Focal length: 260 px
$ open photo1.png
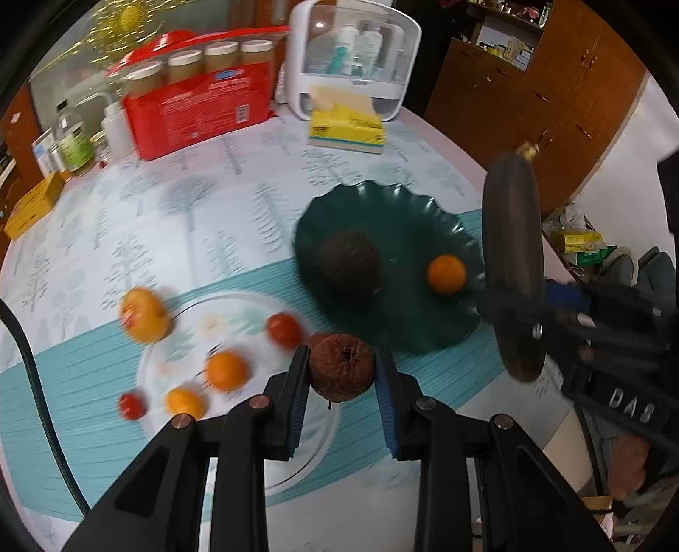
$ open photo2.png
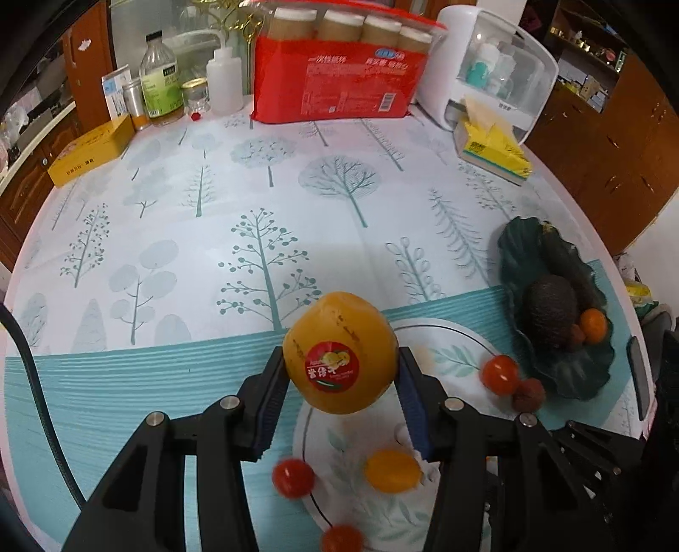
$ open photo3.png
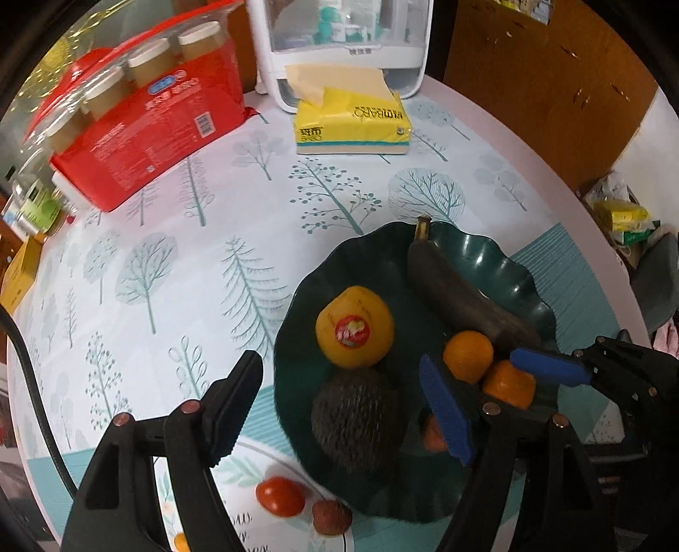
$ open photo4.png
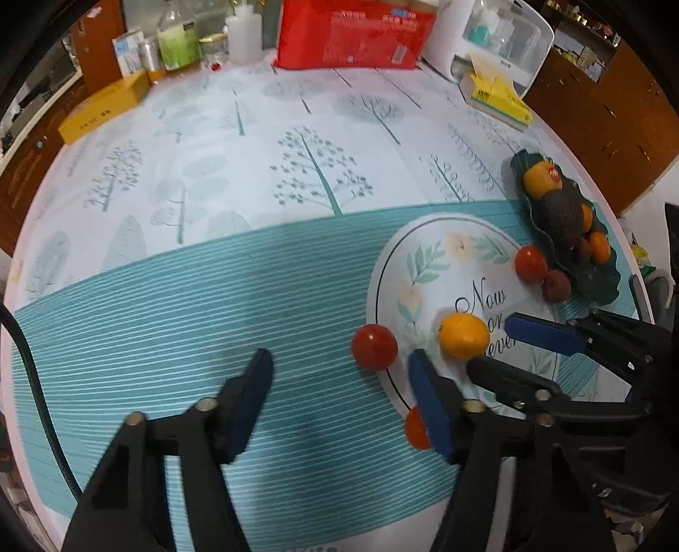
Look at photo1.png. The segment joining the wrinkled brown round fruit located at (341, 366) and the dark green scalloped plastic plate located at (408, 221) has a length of 282 mm.
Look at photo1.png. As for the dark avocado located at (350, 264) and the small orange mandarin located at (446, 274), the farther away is the small orange mandarin.
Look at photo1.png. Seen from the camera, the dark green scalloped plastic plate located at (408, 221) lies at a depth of 339 mm.
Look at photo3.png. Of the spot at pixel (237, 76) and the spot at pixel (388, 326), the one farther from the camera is the spot at pixel (237, 76).
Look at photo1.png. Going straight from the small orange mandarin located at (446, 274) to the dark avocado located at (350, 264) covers 114 mm.
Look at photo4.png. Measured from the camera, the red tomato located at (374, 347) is 141 mm away.
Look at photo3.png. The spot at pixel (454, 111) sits 346 mm from the camera.
